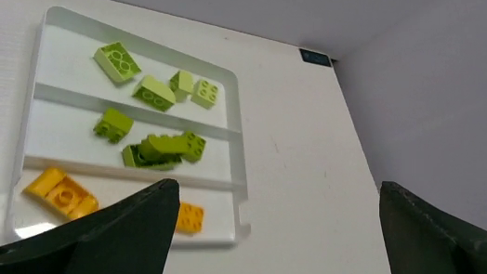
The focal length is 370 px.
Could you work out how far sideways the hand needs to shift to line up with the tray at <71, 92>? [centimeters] I need to move sideways to line up with the tray at <71, 92>, and the move is 23.8 centimeters left.
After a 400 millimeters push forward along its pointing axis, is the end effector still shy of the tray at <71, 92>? No
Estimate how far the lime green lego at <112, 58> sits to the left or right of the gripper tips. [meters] Taken left-right from the claw, the lime green lego at <112, 58> is located 0.216 meters left.
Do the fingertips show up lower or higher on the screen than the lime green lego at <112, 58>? The fingertips are lower in the picture.
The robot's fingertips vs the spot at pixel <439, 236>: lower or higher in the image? The robot's fingertips are higher in the image.
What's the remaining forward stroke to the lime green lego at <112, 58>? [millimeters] The lime green lego at <112, 58> lies ahead of the gripper tips, along the gripper axis, by 285 millimeters.
